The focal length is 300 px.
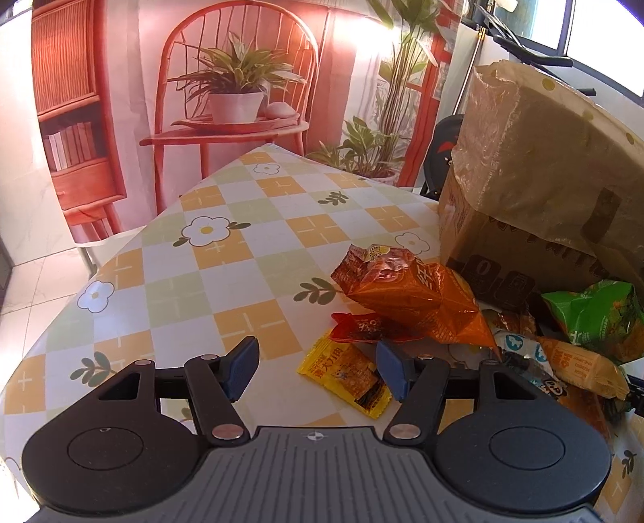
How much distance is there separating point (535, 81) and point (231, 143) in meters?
0.736

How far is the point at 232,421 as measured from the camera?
6.5 centimetres

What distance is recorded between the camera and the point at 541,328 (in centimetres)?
25.9

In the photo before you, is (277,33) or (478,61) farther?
(478,61)

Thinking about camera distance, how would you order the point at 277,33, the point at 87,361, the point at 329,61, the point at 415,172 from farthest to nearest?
the point at 415,172, the point at 329,61, the point at 277,33, the point at 87,361

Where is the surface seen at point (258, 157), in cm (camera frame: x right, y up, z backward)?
(-9.9, 19.8, -48.1)

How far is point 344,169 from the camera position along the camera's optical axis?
971 millimetres

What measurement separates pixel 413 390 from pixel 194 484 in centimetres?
6.2

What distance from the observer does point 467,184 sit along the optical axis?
0.271m

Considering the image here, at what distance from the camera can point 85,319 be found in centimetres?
21.8

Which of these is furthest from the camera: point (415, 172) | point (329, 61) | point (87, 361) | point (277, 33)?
point (415, 172)

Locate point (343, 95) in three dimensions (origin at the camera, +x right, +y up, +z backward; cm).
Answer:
(7.8, 52.5, -77.5)

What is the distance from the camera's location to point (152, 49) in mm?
466

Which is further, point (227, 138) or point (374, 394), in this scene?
point (227, 138)

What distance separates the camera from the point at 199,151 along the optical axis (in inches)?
28.19

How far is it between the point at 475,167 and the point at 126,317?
0.354 metres

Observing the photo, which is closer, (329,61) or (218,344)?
(218,344)

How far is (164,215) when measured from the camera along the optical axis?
0.341 m

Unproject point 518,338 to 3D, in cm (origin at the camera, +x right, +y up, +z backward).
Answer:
(15.9, -5.1, -19.7)

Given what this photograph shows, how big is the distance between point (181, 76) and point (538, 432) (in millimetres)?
805

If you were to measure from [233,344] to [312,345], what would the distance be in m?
0.063

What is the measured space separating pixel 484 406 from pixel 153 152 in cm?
82.9

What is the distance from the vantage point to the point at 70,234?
2.153ft
